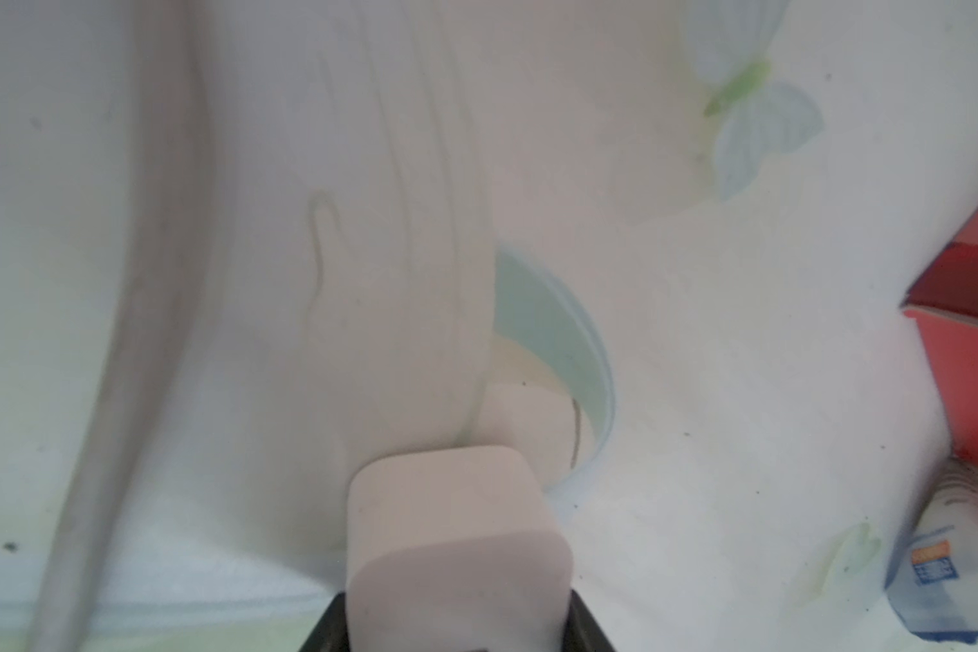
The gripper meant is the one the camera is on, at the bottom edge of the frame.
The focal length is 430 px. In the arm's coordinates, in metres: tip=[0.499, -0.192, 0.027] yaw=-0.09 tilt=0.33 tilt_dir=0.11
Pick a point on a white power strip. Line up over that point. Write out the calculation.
White power strip: pixel (457, 522)
Where the gripper would land: (458, 618)
Gap right in the picture ≈ -0.003 m
Gap up in the picture ≈ 0.034 m
Picture right, in the arm's axes = (cos(yaw), sin(yaw)) = (cos(-0.09), sin(-0.09)) = (0.996, -0.090)
Picture up, in the arm's axes = (-sin(yaw), cos(yaw)) = (0.090, 0.996)
Move = gap right * picture right + gap up * picture up = -0.003 * (0.996, -0.090) + 0.034 * (0.090, 0.996) = (0.000, 0.034) m
Target = tip + move = (0.499, -0.192) + (0.000, 0.034) = (0.499, -0.158) m
Distance to move = sqrt(0.000^2 + 0.034^2) = 0.034 m
Lined up already (within 0.02 m)? 0.034 >= 0.02, so no
